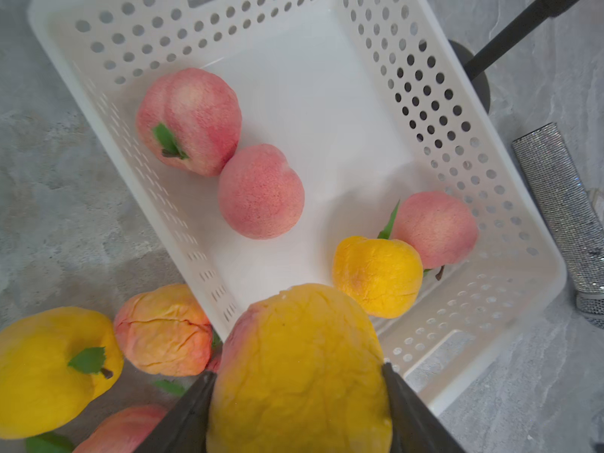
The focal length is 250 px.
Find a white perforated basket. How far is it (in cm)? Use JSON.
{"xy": [344, 74], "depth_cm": 25.8}
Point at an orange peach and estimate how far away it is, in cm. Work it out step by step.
Position in the image: (163, 331)
Edge pixels: (150, 292), (177, 375)
Apparent size = √((177 − 150)² + (375 − 292)²) = 87 px
Actual size ≈ 5.8 cm
Depth = focal length × actual size / apparent size = 250 × 5.8 / 87 = 16.7 cm
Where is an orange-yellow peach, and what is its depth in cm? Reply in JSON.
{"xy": [120, 433], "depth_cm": 16.2}
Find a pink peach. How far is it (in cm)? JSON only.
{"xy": [191, 102], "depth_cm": 16.5}
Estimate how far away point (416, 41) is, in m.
0.210
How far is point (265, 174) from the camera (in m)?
0.175
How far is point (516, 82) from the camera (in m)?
0.314
